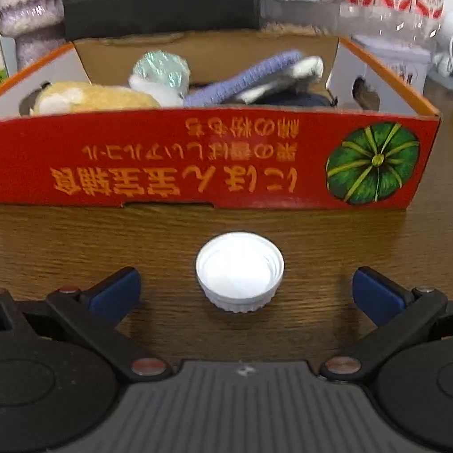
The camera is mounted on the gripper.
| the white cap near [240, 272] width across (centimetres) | 4.2 |
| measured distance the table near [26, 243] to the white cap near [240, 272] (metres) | 0.140 |
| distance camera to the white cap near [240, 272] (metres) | 0.150 |
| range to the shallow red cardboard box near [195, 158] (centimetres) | 18.2 |
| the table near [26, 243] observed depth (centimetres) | 17.7 |
